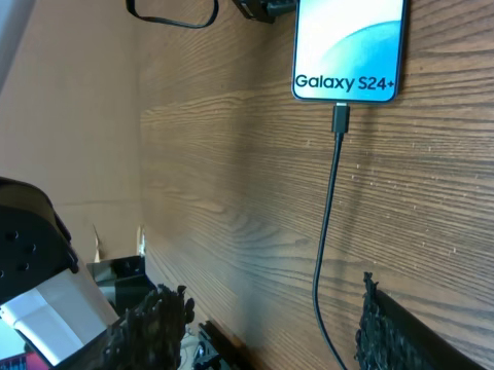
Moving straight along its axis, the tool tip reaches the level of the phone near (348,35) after 19.0 cm.
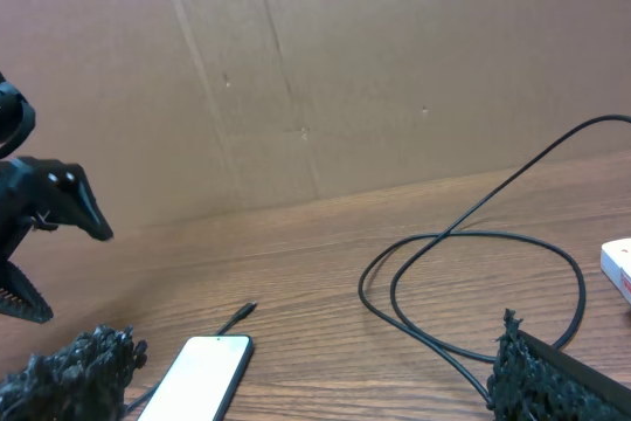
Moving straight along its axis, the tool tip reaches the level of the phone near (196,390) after 16.1 cm.
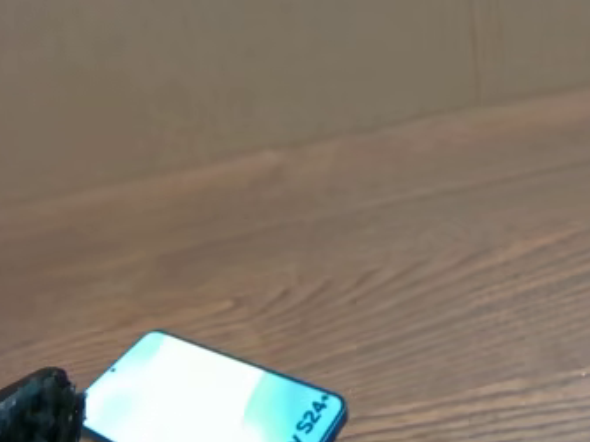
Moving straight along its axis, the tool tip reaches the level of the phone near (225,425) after 14.5 cm.
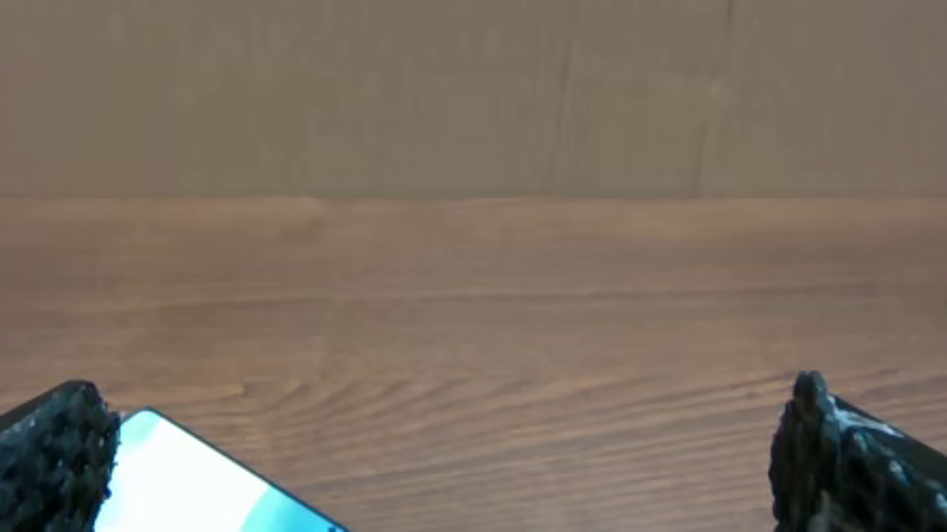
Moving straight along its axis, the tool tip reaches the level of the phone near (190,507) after 16.8 cm.
